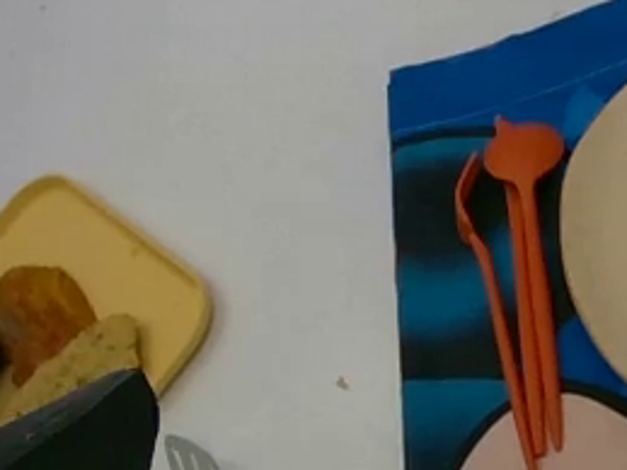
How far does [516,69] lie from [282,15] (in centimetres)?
19.8

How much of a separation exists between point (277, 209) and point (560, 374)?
21.0 centimetres

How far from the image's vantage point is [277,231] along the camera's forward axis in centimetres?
54.6

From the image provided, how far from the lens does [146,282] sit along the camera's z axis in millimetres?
578

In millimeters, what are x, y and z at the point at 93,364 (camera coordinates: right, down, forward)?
(-117, 70, 538)

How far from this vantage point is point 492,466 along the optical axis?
40.1 cm

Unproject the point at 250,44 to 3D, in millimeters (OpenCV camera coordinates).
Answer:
(-39, -125, 648)

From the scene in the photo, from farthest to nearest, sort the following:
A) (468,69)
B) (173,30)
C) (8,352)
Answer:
1. (173,30)
2. (8,352)
3. (468,69)

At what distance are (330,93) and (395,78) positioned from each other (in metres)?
0.050

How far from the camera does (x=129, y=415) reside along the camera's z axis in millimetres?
145

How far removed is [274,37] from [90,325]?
0.218m

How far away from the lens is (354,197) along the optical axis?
0.530m

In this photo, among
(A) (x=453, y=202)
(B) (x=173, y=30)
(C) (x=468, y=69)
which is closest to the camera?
(A) (x=453, y=202)

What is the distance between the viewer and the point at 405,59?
566 mm

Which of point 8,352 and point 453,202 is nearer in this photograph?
point 453,202

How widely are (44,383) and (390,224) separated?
207 millimetres

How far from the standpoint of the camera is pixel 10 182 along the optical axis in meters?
0.705

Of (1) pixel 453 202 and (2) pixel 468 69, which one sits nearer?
(1) pixel 453 202

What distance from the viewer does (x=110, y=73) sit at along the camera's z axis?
71.3 cm

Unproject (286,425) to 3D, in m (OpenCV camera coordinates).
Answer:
(-0.012, 0.093, 0.475)

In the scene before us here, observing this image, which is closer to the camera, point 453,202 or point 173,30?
point 453,202

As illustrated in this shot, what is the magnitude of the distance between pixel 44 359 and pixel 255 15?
0.265 m

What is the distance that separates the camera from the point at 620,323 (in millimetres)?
384
